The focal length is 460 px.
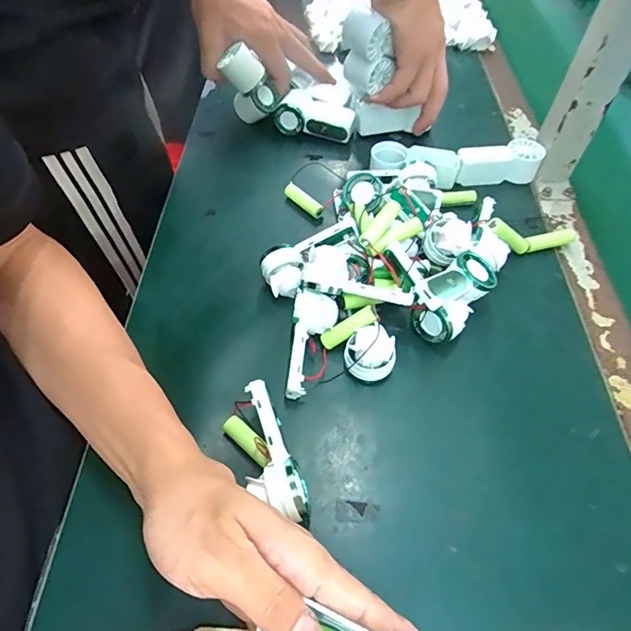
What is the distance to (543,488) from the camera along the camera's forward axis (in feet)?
1.06

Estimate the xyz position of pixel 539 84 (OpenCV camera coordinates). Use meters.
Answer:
(0.435, -0.448, 0.883)

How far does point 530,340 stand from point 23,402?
1.327ft

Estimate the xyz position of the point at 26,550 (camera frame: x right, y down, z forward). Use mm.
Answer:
(-183, 149, 289)

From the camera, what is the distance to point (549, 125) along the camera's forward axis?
19.75 inches

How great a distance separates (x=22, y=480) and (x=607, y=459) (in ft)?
1.35

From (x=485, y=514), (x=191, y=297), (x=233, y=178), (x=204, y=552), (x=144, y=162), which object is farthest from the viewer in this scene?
(x=233, y=178)

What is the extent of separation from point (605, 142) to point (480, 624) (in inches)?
23.33

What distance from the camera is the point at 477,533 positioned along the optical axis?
31.0 cm

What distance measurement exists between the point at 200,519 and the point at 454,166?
0.44 meters

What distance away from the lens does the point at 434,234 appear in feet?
1.37

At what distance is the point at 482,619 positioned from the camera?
0.27m

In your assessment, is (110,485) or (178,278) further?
(178,278)

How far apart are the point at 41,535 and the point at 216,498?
0.493 ft

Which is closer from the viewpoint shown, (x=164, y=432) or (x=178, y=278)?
(x=164, y=432)

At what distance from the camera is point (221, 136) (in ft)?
1.97

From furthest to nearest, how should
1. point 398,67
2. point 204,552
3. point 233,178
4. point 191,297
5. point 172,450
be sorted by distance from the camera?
point 233,178 → point 398,67 → point 191,297 → point 172,450 → point 204,552

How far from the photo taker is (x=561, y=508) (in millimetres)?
315

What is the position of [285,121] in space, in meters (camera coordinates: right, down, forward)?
(-0.038, -0.250, 0.586)

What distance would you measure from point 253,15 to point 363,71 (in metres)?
0.15

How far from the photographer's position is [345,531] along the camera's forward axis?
30.6cm

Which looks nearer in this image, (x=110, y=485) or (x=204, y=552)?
(x=204, y=552)

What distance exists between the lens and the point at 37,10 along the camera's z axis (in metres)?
0.34
